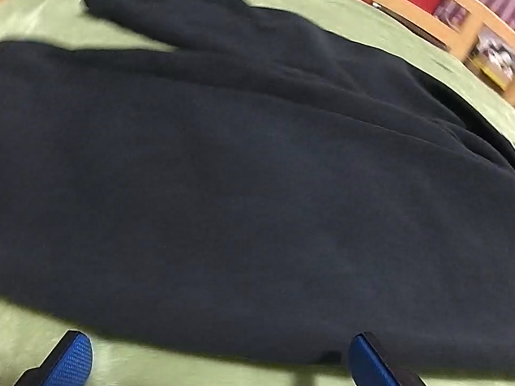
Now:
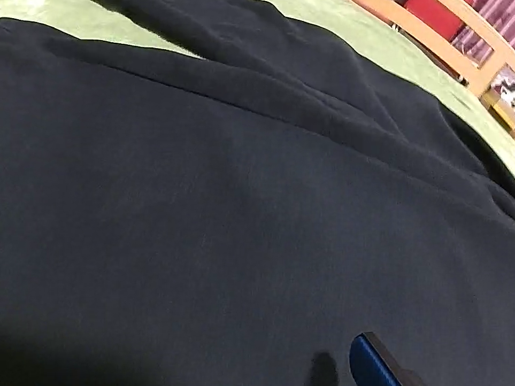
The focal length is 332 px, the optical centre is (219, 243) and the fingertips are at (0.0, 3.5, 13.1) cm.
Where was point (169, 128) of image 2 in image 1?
[153, 108]
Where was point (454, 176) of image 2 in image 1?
[416, 123]
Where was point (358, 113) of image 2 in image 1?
[318, 79]
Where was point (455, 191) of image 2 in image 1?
[417, 136]
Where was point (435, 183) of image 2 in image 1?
[392, 129]
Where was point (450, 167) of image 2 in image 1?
[412, 116]
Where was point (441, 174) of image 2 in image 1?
[401, 122]
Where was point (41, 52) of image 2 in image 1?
[42, 62]
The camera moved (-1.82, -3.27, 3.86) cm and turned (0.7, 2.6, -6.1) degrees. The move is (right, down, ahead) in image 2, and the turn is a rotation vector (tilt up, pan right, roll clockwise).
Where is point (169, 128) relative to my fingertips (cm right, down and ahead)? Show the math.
Match in image 1: (153, 108)
Lens distortion: too large to triangulate
Estimated depth ≈ 16.6 cm
Right of the camera ≈ -2.7 cm
Down from the camera ≈ -6.1 cm
Offset = (right, down, depth) - fingertips = (-2.7, -6.1, 16.6) - (0.0, 3.5, 13.1) = (-2.7, -9.6, 3.5) cm
Between the fingers? no
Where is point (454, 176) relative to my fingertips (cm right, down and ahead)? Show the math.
Match in image 1: (416, 123)
Lens distortion: too large to triangulate
Estimated depth ≈ 22.5 cm
Right of the camera ≈ 19.9 cm
Down from the camera ≈ -5.6 cm
Offset = (right, down, depth) - fingertips = (19.9, -5.6, 22.5) - (0.0, 3.5, 13.1) = (19.9, -9.1, 9.4) cm
Between the fingers? no
